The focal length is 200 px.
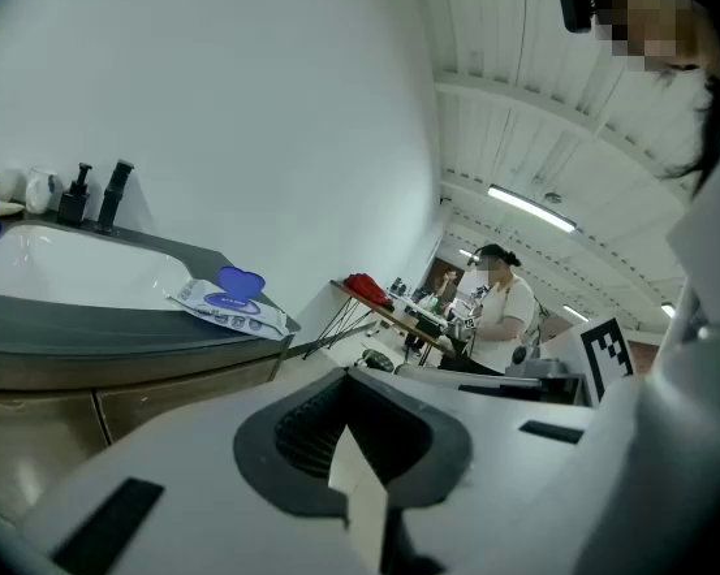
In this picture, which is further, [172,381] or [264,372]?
[264,372]

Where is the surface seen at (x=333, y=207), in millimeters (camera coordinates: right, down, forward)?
(-150, -478, 1104)

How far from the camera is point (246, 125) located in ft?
1.511

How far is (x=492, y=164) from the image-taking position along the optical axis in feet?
7.405

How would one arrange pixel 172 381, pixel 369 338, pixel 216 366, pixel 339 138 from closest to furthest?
1. pixel 172 381
2. pixel 216 366
3. pixel 339 138
4. pixel 369 338

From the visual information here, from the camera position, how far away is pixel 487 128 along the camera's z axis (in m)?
1.699

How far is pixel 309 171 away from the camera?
0.808m

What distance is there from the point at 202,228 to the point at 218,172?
19.7 centimetres

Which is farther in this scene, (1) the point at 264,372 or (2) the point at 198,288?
(1) the point at 264,372

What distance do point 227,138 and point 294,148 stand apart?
0.304m

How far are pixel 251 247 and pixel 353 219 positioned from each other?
2.629ft

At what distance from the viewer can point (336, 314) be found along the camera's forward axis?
74.38 inches

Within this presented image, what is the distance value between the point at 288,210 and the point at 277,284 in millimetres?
407

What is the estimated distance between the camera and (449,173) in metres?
3.030

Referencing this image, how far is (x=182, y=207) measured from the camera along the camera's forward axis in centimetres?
43.7

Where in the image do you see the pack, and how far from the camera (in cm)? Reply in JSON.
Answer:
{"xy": [227, 310], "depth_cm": 30.0}

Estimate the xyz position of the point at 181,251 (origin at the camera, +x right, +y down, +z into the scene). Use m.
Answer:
(-0.525, -0.101, 0.442)

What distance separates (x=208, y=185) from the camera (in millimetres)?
473
